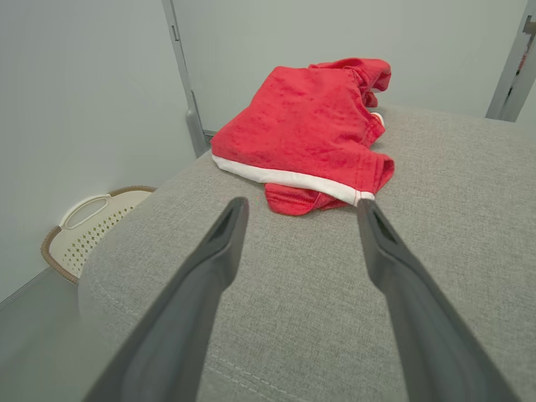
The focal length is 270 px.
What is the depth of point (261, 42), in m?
0.841
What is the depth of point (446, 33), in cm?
65.3
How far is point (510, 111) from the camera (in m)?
0.694
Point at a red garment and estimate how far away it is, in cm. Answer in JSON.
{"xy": [292, 144], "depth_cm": 28.3}
